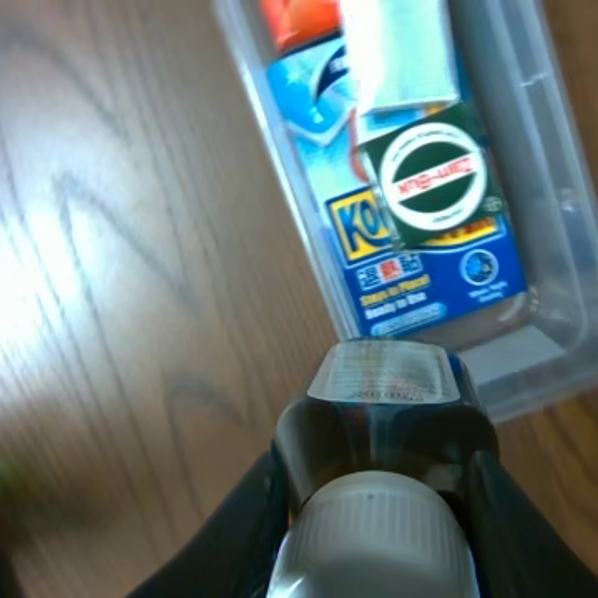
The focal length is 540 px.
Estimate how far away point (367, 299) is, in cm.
32.0
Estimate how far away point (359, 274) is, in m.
0.32
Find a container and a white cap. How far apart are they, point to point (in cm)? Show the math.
Container: pixel (540, 346), depth ≈ 31.2 cm
White cap: pixel (374, 545), depth ≈ 6.8 cm
Offset across the image ≈ 9.4 cm
Depth offset = 31.2 - 6.8 = 24.4 cm
Total distance = sqrt(offset across the image^2 + depth offset^2) = sqrt(9.4^2 + 24.4^2) = 26.1 cm
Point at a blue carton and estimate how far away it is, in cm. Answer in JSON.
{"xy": [419, 288], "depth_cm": 32.1}
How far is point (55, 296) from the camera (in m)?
0.34
